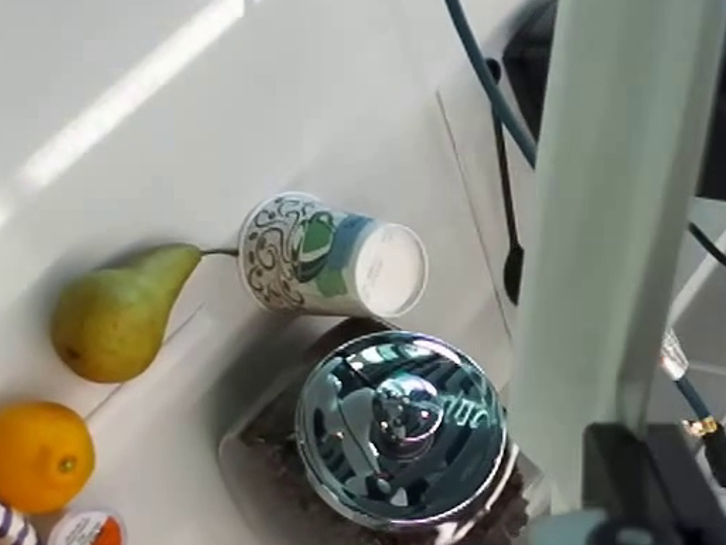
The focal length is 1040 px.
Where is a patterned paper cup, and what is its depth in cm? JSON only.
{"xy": [304, 256], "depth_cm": 67.3}
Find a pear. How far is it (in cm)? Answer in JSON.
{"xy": [112, 326], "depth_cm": 60.2}
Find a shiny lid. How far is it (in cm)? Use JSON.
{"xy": [399, 426], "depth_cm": 62.3}
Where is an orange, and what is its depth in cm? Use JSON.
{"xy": [34, 457], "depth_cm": 59.0}
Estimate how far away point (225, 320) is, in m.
0.71
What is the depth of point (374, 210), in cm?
78.7
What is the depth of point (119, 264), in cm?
65.4
